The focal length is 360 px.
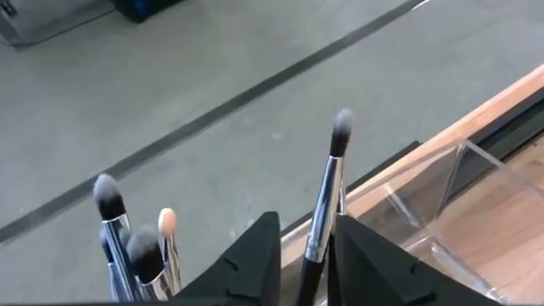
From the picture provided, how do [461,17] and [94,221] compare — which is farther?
[461,17]

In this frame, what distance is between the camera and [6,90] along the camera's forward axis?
6.564 feet

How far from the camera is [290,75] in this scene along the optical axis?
5.304ft

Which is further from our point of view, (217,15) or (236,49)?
(217,15)

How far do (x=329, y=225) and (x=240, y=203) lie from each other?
1158mm

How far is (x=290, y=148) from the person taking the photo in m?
1.359

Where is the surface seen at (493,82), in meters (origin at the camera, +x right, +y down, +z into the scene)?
(0.852, -0.270, 1.369)

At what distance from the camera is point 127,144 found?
1538 mm

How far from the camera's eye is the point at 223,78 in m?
1.693

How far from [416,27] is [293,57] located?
0.585 metres

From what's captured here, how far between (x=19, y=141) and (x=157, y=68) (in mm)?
725

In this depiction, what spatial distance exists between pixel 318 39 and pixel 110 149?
1.071 metres

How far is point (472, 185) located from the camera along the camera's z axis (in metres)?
0.211

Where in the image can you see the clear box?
[498,225]

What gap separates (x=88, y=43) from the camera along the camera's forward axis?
2.131 m

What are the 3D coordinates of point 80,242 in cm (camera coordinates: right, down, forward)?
(-67.8, 31.6, 127.1)

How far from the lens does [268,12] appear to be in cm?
197.3

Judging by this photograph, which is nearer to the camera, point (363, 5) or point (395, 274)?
point (395, 274)

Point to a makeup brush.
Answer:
[323, 214]
